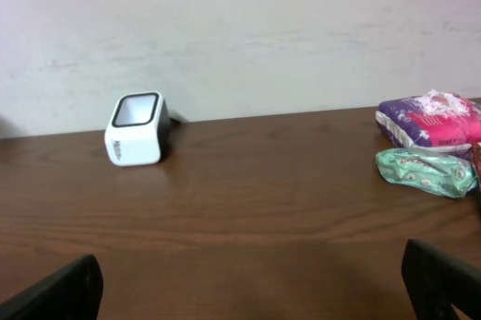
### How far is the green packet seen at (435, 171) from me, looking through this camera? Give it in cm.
approximately 34.9 cm

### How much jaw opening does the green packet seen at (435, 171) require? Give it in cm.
approximately 4.7 cm

